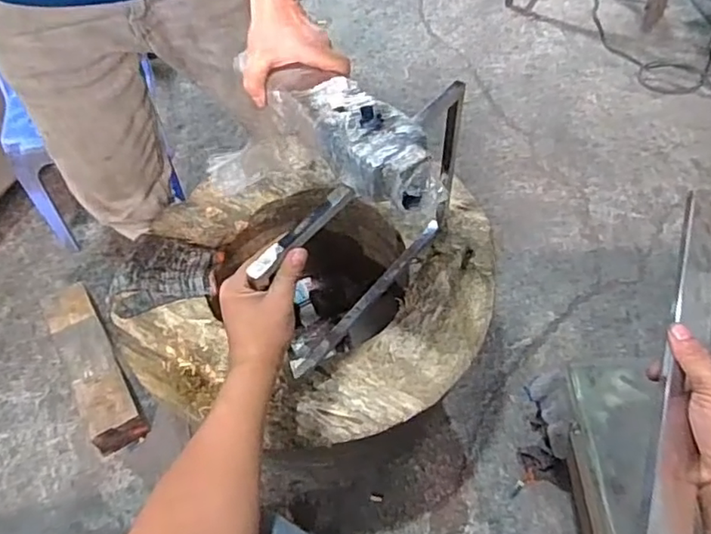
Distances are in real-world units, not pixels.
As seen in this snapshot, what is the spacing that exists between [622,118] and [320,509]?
1269 mm

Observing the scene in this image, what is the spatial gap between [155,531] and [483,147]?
1364 millimetres

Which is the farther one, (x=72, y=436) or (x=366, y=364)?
(x=72, y=436)

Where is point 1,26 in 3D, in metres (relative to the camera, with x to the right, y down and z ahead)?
(-0.430, -0.292, 0.723)

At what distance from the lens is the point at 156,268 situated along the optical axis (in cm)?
87.5

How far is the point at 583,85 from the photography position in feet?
5.514

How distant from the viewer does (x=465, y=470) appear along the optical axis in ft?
3.473

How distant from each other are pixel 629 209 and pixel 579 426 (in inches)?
28.26

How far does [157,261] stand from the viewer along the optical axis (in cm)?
88.7

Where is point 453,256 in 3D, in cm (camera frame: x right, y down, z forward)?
(14.7, -1.6, 88.5)

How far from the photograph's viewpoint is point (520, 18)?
1.890 meters

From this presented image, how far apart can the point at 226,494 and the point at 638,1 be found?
2.055m

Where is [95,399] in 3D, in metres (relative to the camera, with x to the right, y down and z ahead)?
(-0.477, 0.243, 1.089)

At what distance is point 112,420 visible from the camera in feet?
3.509

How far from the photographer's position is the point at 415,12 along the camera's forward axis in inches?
77.43

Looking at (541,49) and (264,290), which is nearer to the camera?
(264,290)

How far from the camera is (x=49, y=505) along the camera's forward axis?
3.452 ft

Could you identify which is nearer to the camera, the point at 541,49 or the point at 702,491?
the point at 702,491

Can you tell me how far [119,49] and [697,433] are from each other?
31.61 inches

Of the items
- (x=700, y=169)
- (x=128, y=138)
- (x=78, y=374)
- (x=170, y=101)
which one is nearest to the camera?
(x=128, y=138)

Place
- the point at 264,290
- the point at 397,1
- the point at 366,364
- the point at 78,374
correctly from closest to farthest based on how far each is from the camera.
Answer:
the point at 264,290 → the point at 366,364 → the point at 78,374 → the point at 397,1

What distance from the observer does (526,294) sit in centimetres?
127.4

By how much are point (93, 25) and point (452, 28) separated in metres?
1.376
